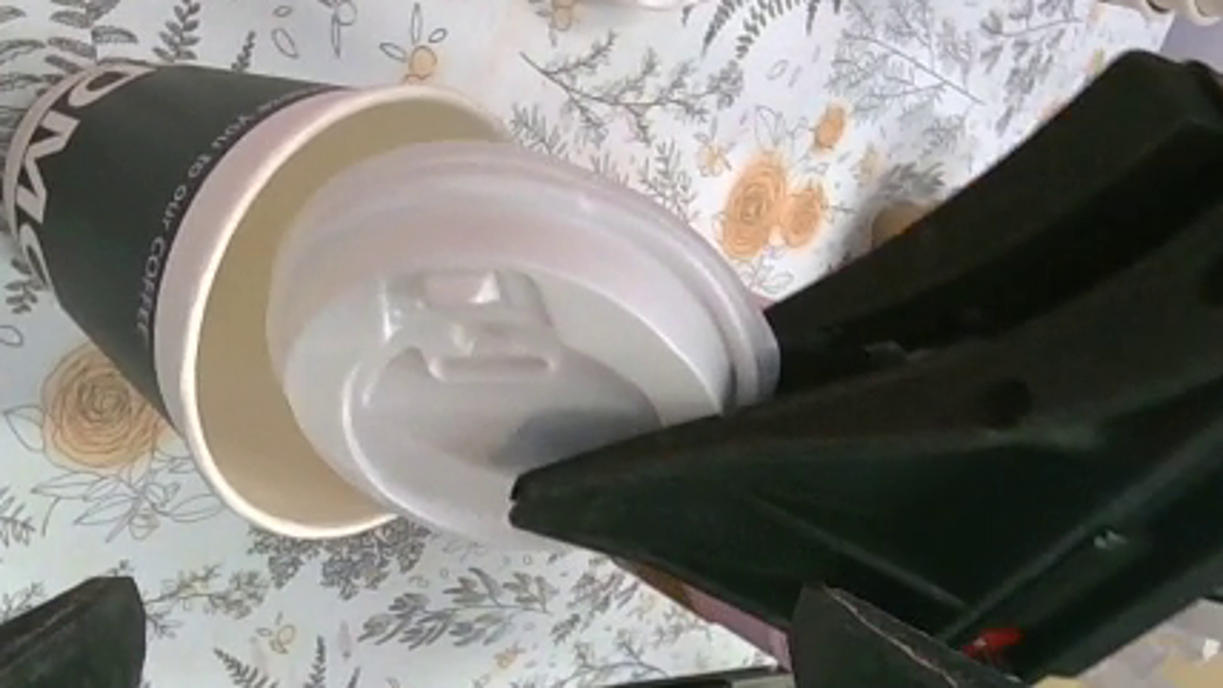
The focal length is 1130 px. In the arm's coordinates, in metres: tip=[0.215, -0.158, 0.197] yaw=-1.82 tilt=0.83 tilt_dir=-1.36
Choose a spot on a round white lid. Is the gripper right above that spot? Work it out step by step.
Round white lid: at (504, 349)
Going straight down, the gripper lands at: (184, 425)
Offset right in the picture: about 0.037 m
Offset up in the picture: about 0.016 m
Picture right, in the arm's axes = (cos(yaw), sin(yaw)) = (cos(-1.82), sin(-1.82)) = (-0.247, -0.969)
Picture up, in the arm's axes = (-sin(yaw), cos(yaw)) = (0.969, -0.247)
Move = offset right * picture right + offset up * picture up = 0.037 * (-0.247, -0.969) + 0.016 * (0.969, -0.247) = (0.006, -0.040) m
Target = tip + move = (0.215, -0.158) + (0.006, -0.040) = (0.221, -0.198) m
Distance to move = sqrt(0.006^2 + (-0.040)^2) = 0.040 m
Lined up (within 0.02 m)? 0.040 >= 0.02, so no
